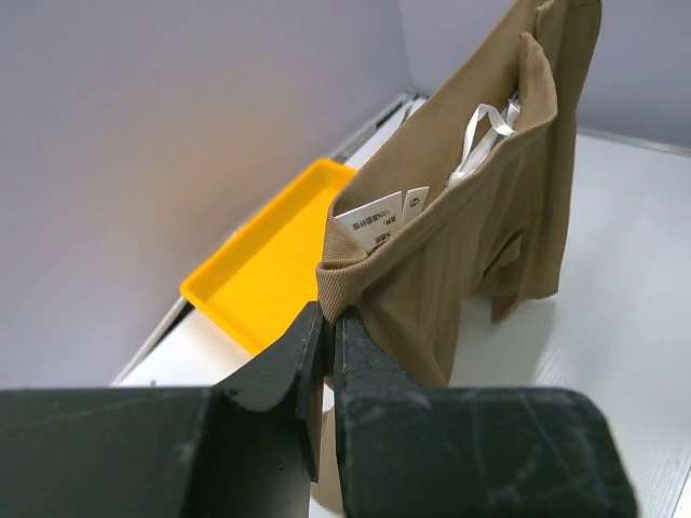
> What is the direct line distance between point [524, 468] and point [662, 267]? (Unit: millimetres) Number only.
700
> Estimate the camera's range to point [342, 66]. (Unit: millimetres) Number only.
870
> Is it more than 240 mm from the camera to point [662, 267]?
Yes.
> Give me the depth of point [344, 153]. (Unit: millimetres) Number only.
960
